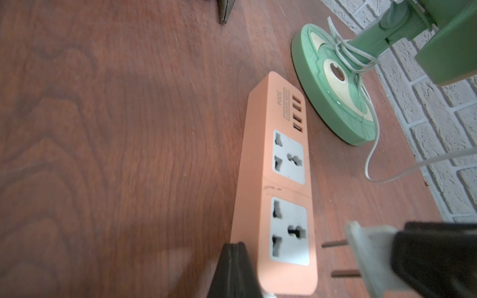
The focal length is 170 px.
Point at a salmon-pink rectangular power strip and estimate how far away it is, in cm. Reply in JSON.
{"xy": [272, 225], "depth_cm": 9.2}
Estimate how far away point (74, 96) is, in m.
0.09
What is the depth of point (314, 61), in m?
0.23
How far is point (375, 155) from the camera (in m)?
0.30
